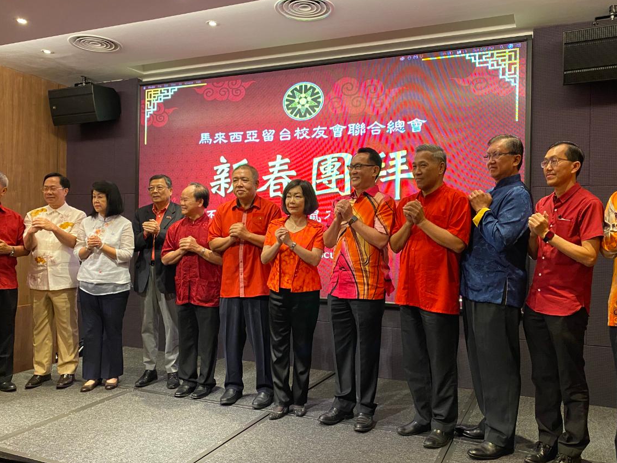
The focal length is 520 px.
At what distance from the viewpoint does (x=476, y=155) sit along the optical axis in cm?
392

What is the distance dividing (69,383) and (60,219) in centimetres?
122

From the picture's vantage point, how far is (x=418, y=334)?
2.83 m

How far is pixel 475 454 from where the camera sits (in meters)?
2.55

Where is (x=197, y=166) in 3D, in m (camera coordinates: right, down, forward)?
(-1.06, -0.62, 4.97)

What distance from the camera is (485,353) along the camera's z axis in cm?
260

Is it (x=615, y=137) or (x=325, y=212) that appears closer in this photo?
(x=615, y=137)

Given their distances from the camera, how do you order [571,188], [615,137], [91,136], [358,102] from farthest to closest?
[91,136] > [358,102] > [615,137] > [571,188]

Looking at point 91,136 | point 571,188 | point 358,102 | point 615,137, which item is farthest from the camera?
point 91,136

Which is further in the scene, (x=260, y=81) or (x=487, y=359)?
(x=260, y=81)

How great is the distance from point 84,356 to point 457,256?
276 centimetres

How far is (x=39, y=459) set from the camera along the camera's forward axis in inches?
102

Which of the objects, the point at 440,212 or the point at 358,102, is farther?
the point at 358,102

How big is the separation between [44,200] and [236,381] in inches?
129

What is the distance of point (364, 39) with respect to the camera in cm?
434

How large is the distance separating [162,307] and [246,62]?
241 centimetres

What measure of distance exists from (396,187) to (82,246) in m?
2.44

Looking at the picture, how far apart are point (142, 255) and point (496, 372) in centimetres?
270

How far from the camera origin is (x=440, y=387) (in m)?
2.74

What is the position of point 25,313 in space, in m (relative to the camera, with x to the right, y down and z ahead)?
(-2.32, 0.67, 4.31)

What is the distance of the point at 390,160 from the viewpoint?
4.18m

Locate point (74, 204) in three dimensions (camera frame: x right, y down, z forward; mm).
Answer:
(-2511, -287, 5628)

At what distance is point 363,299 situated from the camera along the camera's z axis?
2.93 meters
